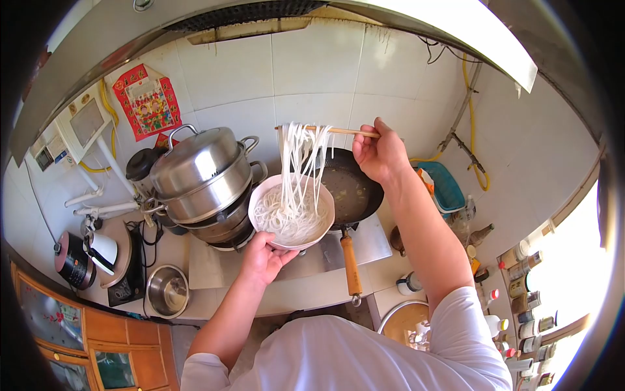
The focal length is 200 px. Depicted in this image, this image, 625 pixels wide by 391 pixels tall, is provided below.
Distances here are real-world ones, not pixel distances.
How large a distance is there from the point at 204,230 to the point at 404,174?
539 millimetres

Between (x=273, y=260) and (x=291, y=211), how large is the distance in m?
0.118

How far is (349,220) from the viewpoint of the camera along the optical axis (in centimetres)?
64.4

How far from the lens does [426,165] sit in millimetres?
953

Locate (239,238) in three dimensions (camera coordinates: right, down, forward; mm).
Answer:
(-234, 119, 657)

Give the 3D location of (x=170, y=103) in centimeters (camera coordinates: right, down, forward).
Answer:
(-49.2, -35.7, 52.7)

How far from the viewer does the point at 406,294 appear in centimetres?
68.2

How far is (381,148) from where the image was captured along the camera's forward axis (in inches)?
12.76

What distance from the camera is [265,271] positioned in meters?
0.386

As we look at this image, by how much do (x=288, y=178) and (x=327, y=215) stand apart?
0.454ft

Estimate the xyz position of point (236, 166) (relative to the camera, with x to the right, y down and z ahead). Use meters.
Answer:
(-0.170, -0.088, 0.456)

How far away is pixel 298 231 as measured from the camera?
451 millimetres

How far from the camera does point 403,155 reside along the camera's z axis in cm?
30.4

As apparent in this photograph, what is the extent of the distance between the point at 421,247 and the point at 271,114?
64.6 cm

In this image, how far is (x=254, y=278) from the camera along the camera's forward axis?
362 mm

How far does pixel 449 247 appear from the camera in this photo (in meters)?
0.264

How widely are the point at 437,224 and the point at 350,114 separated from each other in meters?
0.602
